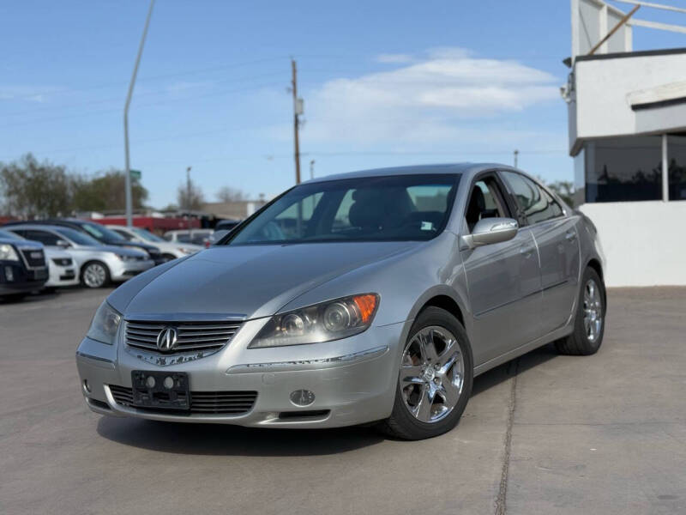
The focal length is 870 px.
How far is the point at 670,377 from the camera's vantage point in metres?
6.27

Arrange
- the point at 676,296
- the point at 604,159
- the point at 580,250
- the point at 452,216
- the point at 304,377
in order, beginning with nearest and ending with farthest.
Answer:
the point at 304,377
the point at 452,216
the point at 580,250
the point at 676,296
the point at 604,159

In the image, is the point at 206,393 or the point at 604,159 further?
the point at 604,159

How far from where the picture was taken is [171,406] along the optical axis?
14.4ft

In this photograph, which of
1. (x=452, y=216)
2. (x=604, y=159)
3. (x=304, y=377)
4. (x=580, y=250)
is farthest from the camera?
(x=604, y=159)

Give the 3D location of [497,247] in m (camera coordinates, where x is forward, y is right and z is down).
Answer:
(5.64, 1.00, -0.06)

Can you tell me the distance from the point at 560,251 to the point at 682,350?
1686mm

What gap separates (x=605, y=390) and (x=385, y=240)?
6.32ft

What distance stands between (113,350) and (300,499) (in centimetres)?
140

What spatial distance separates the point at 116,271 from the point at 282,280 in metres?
14.7

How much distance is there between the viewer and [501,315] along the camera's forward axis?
5523 millimetres

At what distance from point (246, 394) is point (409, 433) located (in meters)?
0.93

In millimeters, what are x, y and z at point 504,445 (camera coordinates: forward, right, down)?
(4613, 855, 991)

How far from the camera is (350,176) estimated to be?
6.26m

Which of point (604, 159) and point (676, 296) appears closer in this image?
point (676, 296)

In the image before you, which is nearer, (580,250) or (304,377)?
(304,377)

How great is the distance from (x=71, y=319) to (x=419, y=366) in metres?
8.39

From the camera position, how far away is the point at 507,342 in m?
5.64

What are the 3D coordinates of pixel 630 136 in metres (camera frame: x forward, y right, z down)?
(13.41, 4.42, -1.87)

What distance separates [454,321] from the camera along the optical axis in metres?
4.94

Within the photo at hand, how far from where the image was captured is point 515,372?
665cm

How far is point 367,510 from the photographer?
12.1 feet

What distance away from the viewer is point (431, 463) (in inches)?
171
